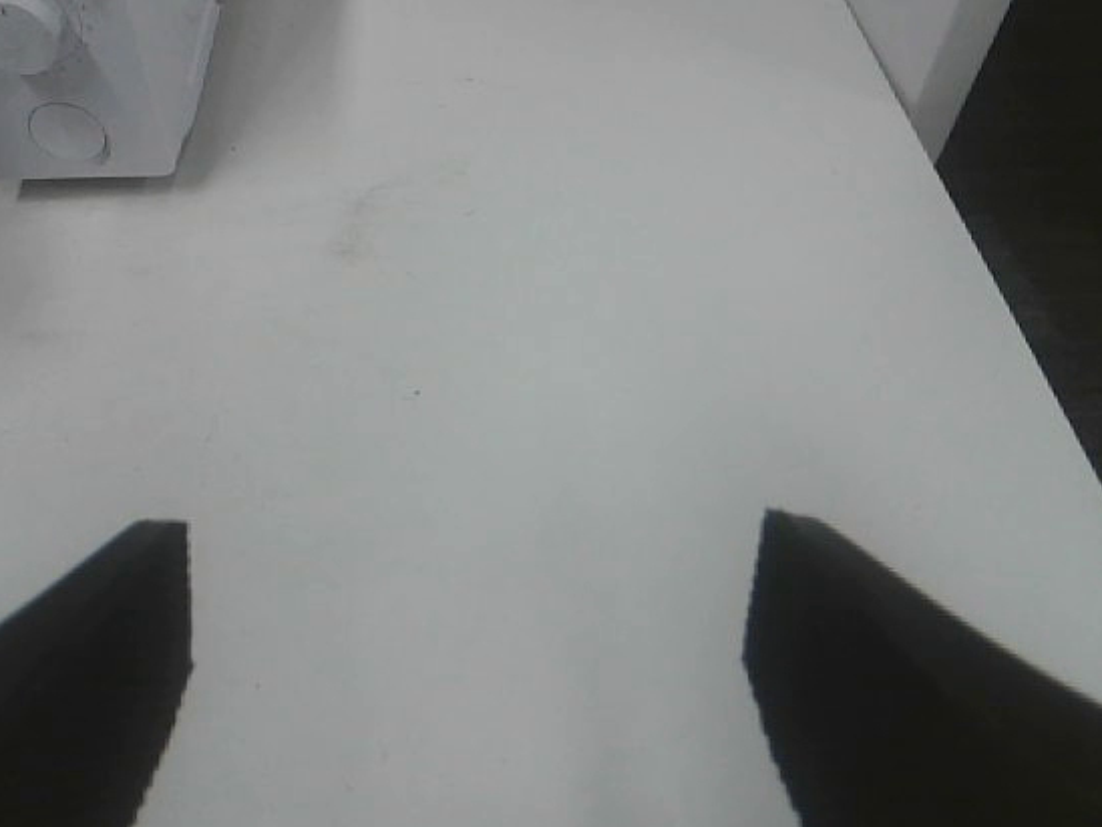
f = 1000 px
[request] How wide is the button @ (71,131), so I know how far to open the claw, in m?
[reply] That'd be about 0.035 meters.
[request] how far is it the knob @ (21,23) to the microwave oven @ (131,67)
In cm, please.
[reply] About 5.1 centimeters, straight-line.
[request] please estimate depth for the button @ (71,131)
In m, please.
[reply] About 0.489 meters.
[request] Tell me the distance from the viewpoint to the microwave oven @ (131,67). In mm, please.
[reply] The microwave oven @ (131,67) sits about 464 millimeters away.
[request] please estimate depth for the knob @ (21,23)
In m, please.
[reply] Its depth is about 0.426 meters.
